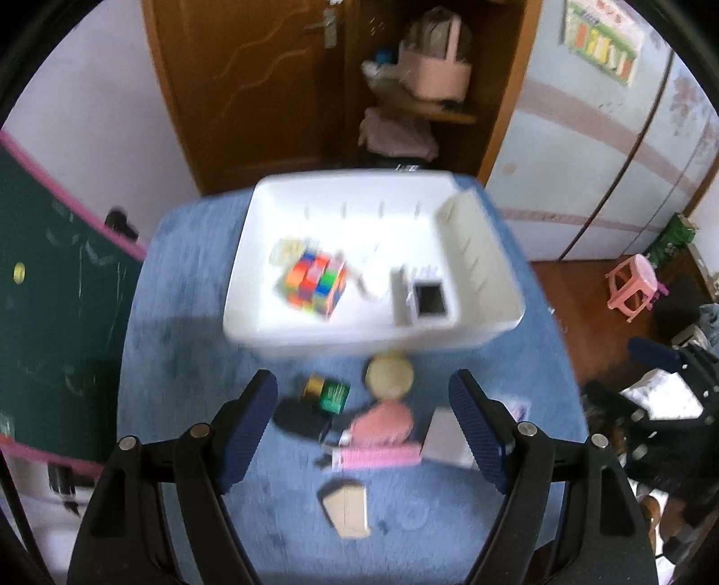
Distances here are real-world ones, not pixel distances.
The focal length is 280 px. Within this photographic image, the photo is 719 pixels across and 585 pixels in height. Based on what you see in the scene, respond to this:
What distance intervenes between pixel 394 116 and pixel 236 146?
30.13 inches

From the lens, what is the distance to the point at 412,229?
41.6cm

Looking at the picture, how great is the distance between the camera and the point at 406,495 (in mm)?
238

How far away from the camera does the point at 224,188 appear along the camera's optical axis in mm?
1311

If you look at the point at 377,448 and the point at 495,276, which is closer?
the point at 377,448

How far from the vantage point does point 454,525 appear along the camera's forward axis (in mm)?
216

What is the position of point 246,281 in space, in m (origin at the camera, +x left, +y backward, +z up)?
(0.132, -0.300, 0.022)

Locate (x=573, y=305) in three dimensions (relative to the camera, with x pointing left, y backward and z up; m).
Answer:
(-1.098, -1.112, -0.029)

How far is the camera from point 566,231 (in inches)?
40.64

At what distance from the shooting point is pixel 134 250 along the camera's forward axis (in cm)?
47.1

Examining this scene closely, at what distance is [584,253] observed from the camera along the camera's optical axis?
1.207 meters

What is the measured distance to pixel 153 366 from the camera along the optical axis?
29.3 centimetres

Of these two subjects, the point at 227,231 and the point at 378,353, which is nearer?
the point at 378,353

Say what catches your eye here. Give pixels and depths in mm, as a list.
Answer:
- tan block [348,509]: 214 mm

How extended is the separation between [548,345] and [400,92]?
812 mm

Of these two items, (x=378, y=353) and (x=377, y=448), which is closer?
(x=377, y=448)

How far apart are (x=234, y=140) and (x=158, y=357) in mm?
1196

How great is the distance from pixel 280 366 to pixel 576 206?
1.276 m
